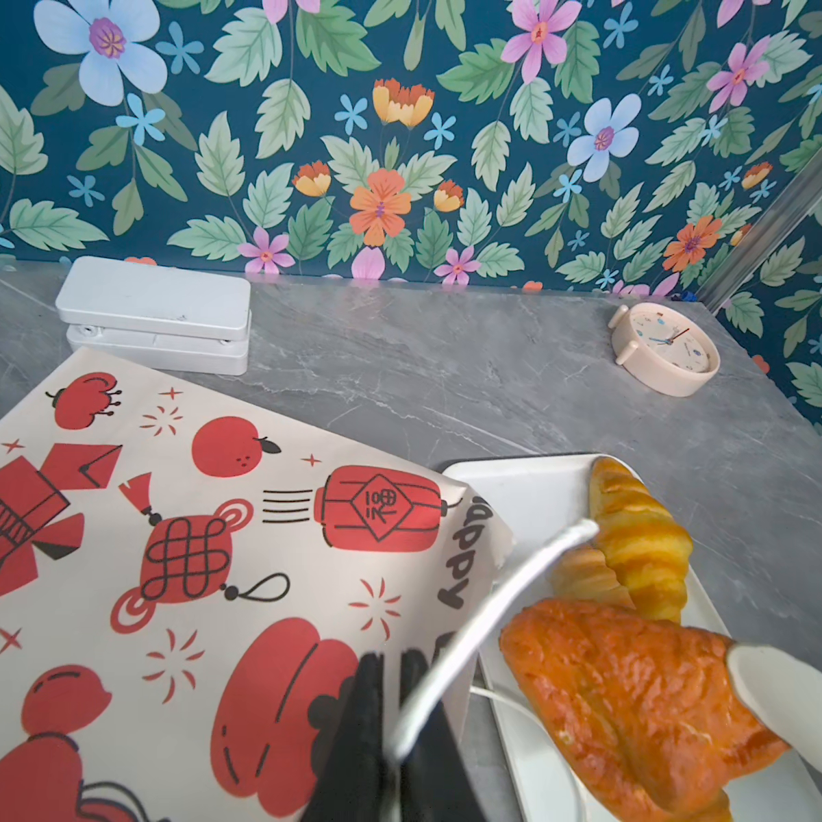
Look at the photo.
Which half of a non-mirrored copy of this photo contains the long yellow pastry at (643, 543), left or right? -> Right
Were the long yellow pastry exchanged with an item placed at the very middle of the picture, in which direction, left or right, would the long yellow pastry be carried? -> Left
